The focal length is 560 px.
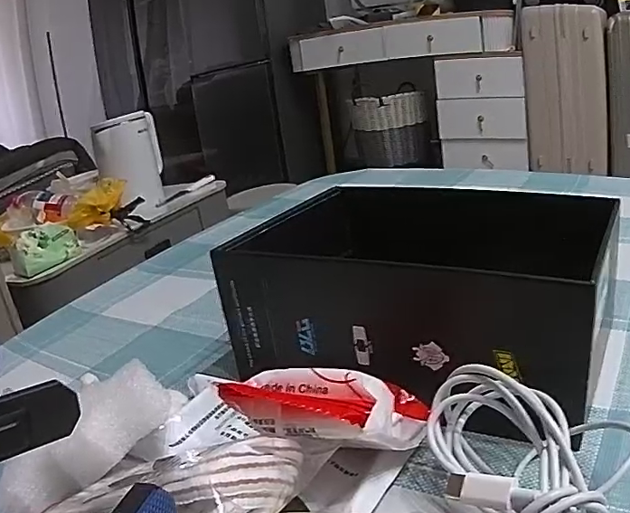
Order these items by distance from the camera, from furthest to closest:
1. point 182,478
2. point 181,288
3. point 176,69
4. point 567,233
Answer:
point 176,69
point 181,288
point 567,233
point 182,478

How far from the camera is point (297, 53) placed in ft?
7.57

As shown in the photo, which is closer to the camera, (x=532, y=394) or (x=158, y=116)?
(x=532, y=394)

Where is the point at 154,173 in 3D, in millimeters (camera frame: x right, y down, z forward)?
(-376, -198, 1247)

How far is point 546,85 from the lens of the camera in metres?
1.79

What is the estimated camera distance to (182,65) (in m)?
2.67

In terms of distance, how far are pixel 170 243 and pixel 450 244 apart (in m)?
0.94

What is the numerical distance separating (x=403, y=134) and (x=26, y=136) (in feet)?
8.37

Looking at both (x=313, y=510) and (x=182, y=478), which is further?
(x=313, y=510)

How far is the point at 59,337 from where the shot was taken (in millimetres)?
394

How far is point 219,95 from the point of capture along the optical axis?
8.431 ft

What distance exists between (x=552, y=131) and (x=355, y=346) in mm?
1875

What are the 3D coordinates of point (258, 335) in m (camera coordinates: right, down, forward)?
(-0.028, 0.038, 0.269)

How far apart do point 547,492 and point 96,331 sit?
345 millimetres

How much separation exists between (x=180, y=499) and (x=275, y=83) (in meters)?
2.39

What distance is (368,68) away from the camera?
2.51m

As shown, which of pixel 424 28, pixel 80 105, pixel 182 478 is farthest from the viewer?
pixel 80 105

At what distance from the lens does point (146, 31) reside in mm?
2719

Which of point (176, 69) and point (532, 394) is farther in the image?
point (176, 69)

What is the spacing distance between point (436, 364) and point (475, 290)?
39 millimetres

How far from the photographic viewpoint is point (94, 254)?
0.99m

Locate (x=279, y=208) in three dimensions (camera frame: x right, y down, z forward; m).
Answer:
(-0.040, -0.054, 0.627)

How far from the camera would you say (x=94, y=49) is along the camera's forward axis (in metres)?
2.95
